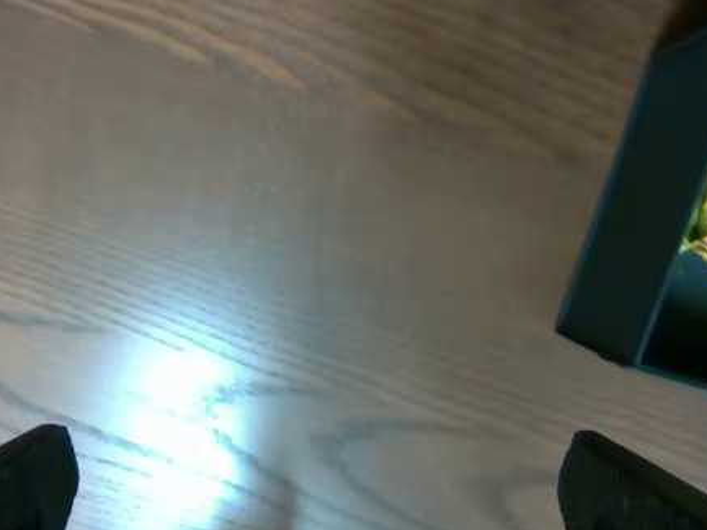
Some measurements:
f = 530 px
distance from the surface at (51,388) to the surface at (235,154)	20 centimeters
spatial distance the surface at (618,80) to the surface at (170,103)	28 centimeters
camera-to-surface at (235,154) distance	33 centimeters
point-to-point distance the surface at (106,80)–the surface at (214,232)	11 centimeters
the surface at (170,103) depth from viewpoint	32 centimeters
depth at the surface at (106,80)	32 centimeters
